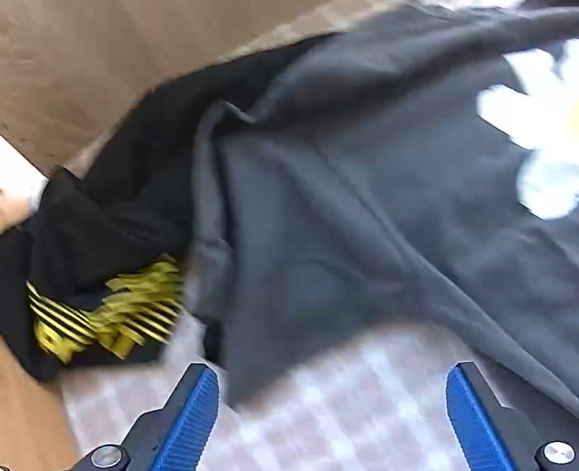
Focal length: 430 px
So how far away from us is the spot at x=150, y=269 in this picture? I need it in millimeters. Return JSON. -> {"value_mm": 266}
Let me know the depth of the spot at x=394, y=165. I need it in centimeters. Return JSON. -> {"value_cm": 26.0}
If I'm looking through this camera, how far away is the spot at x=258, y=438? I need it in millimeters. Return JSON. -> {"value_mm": 237}
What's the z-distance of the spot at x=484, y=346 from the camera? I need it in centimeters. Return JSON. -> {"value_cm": 21.4}
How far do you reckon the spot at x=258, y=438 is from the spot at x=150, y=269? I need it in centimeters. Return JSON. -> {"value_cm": 12.6}
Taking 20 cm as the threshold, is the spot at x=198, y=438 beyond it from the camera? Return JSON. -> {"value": false}
